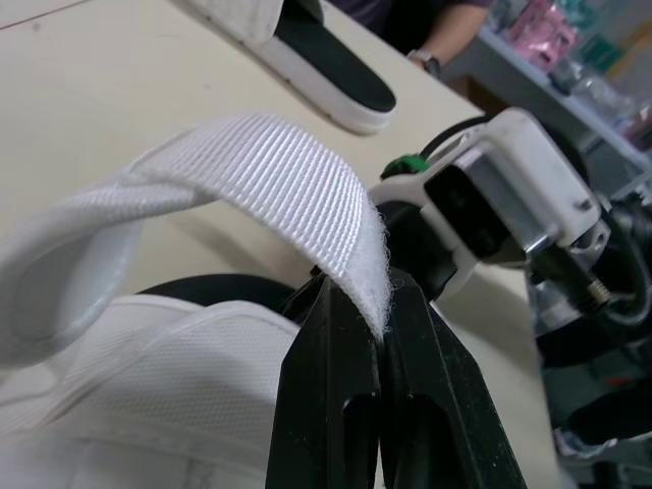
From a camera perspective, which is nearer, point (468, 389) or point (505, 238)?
point (468, 389)

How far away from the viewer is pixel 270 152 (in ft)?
0.21

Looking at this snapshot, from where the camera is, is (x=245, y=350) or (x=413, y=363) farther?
(x=245, y=350)

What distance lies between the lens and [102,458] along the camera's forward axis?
0.10 meters

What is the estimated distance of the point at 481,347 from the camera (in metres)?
0.26

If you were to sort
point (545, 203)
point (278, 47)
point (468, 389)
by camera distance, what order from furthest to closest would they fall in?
point (278, 47) > point (545, 203) > point (468, 389)

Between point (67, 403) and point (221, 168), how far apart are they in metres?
0.09

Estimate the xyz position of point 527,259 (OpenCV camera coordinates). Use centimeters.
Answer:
(6.6, 0.5, 13.1)

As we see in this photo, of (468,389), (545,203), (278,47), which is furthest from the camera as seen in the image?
(278,47)

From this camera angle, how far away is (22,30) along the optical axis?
0.22 m

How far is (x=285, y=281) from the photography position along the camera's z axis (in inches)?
8.22

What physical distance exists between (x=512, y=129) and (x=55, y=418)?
0.502 ft

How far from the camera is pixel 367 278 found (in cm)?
6.6

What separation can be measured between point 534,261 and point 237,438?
0.11 m

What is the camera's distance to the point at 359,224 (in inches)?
2.69

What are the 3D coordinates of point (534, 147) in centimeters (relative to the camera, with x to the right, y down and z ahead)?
(6.4, -3.0, 12.4)

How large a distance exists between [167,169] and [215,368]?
80mm

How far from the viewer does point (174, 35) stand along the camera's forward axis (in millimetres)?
293

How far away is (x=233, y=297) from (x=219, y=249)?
42 mm

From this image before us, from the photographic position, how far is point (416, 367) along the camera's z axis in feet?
0.20

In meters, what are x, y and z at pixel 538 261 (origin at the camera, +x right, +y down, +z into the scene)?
(0.074, 0.006, 0.139)

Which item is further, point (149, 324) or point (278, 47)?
point (278, 47)

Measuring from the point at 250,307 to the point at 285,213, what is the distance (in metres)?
0.09
